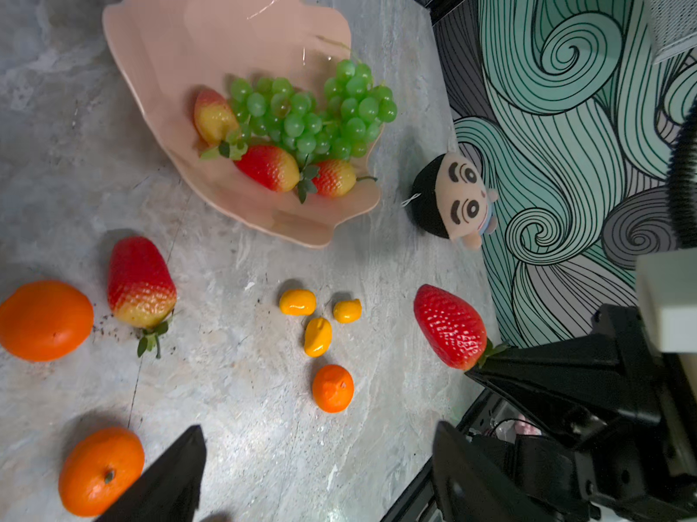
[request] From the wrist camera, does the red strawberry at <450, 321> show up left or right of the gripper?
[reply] Right
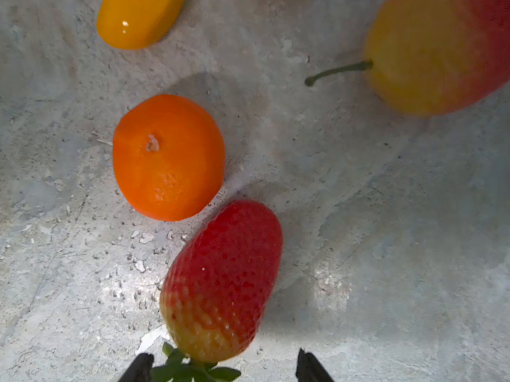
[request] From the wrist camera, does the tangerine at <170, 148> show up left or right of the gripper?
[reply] Left
